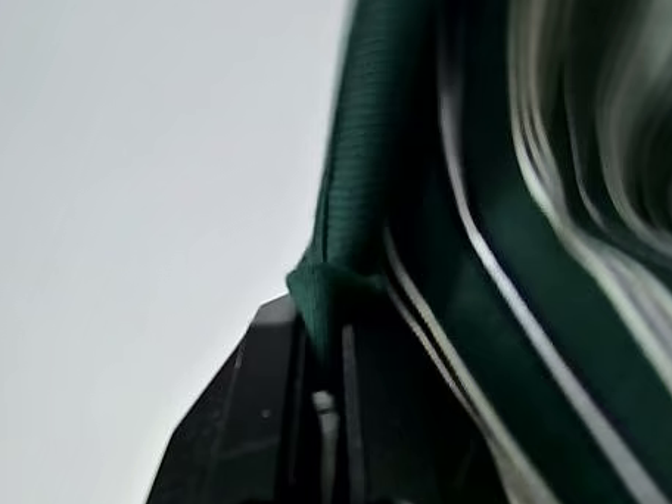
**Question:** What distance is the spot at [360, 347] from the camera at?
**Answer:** 6.7 cm

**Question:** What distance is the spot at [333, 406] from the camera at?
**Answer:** 6.7 cm

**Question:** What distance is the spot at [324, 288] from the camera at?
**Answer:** 7.4 cm

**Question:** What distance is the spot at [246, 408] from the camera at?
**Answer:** 5.9 cm

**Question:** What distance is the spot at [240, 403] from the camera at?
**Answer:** 6.0 cm

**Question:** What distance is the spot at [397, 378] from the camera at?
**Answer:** 6.2 cm

